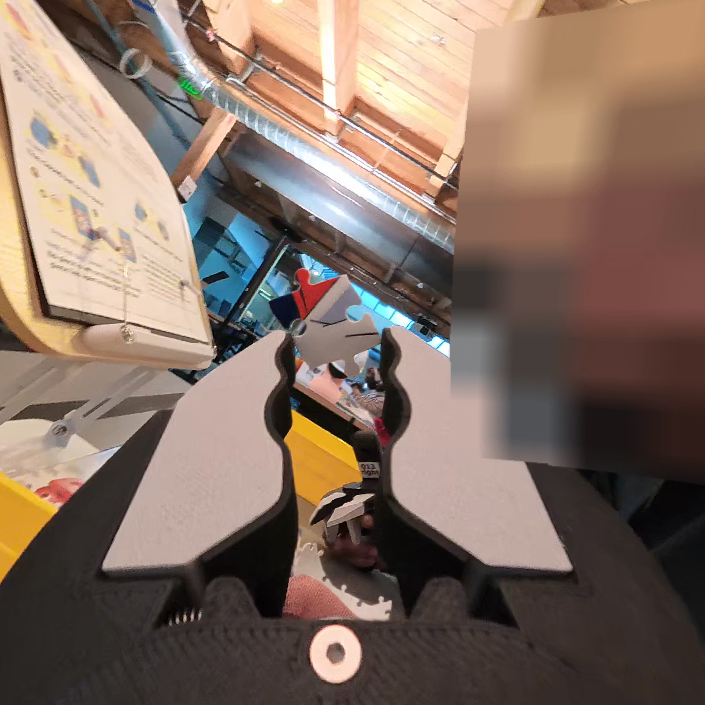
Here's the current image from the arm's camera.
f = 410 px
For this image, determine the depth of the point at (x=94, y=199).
32.0 centimetres
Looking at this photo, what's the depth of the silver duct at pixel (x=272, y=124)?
419.9 centimetres
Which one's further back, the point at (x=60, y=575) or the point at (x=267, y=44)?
The point at (x=267, y=44)
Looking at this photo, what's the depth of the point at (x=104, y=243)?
32.2 centimetres
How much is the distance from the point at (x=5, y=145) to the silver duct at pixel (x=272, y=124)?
454.5 centimetres
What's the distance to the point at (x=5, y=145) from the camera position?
23.8 centimetres
